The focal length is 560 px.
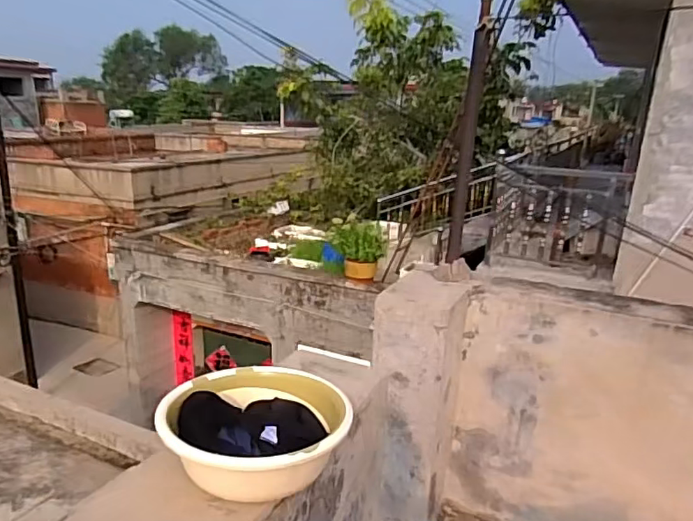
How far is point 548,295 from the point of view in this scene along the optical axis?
1.95m

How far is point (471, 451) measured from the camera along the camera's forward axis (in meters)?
2.20

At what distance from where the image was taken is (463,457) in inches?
87.12

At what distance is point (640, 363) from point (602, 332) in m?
0.15

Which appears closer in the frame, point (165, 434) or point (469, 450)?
point (165, 434)

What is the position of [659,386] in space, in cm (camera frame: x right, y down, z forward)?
(104.1, 42.8, 185.3)

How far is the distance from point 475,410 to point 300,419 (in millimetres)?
1358

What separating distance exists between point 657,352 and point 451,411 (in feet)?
2.49

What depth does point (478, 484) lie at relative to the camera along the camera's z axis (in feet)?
7.26

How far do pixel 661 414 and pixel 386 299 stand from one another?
39.68 inches

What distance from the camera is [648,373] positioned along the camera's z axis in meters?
1.86

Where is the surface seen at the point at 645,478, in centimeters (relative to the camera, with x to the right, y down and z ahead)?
(106.8, 78.8, 196.1)

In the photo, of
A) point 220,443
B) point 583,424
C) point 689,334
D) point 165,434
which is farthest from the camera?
point 583,424

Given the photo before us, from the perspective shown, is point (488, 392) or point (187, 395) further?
point (488, 392)

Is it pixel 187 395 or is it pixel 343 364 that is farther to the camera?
pixel 343 364

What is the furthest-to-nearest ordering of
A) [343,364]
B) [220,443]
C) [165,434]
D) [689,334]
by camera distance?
[689,334] > [343,364] > [220,443] > [165,434]

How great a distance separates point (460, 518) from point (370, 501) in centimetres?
108.2

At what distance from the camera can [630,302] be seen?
2.00 meters

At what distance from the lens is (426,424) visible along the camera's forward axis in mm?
1987

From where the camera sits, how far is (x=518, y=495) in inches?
84.86

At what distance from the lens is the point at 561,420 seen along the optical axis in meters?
2.04

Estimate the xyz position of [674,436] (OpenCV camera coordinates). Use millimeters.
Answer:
(1112, 606, 1876)

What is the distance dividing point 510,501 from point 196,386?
5.538 ft
